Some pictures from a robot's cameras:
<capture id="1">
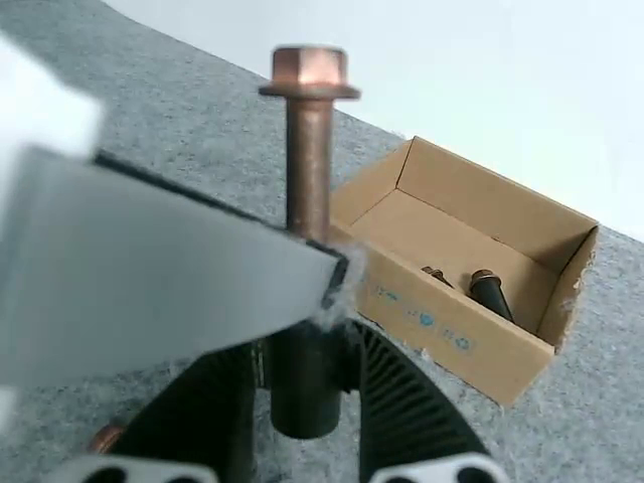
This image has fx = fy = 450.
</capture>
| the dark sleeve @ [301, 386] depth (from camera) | 10.8 cm |
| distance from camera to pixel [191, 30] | 53.3 cm |
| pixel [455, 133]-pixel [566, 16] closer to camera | pixel [566, 16] |
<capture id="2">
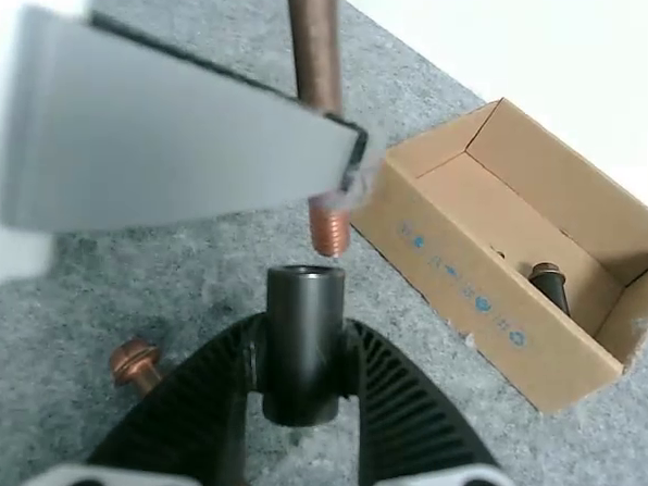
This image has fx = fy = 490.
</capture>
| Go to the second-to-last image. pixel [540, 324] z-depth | 28.6 cm |
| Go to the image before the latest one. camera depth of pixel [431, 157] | 35.6 cm |
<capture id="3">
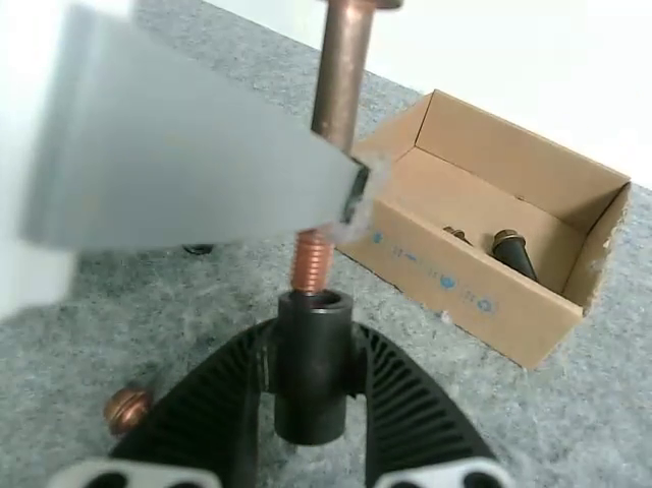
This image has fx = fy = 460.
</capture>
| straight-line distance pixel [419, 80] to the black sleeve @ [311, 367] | 39.9 cm |
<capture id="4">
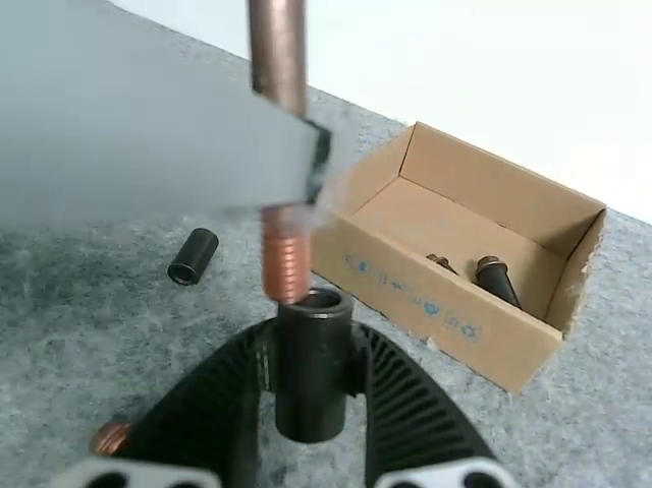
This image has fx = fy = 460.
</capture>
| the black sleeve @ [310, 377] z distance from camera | 11.0 cm |
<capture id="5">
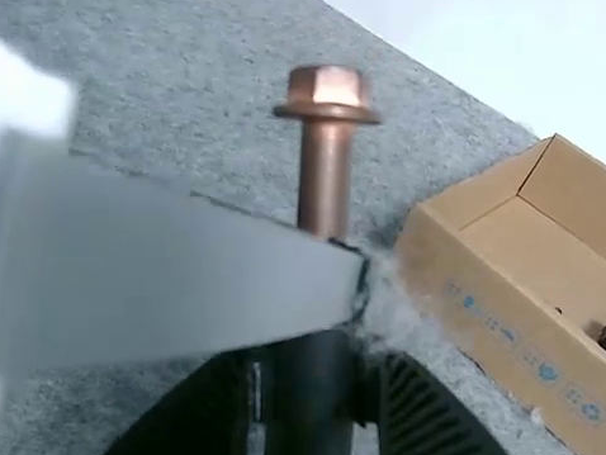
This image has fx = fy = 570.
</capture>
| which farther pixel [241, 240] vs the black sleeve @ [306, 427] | the black sleeve @ [306, 427] |
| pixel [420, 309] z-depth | 27.3 cm |
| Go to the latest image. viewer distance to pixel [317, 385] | 11.4 cm |
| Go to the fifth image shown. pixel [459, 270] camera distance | 24.7 cm |
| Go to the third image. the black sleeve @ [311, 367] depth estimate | 10.9 cm |
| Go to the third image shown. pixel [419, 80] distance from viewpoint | 45.0 cm |
